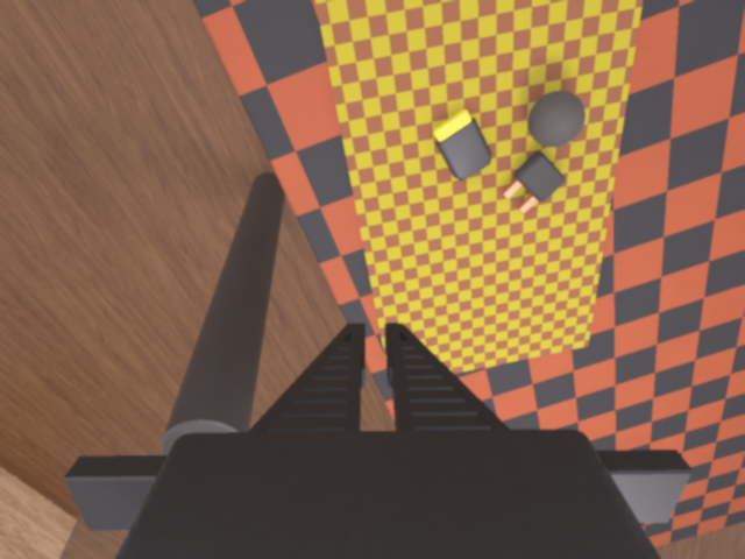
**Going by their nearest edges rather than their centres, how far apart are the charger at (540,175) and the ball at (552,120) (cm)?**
1.0cm.

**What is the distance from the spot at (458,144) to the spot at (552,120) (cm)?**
6.8cm.

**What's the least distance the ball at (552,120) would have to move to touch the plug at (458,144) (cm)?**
3.1cm.

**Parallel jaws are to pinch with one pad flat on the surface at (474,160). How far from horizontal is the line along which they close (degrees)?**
89 deg.

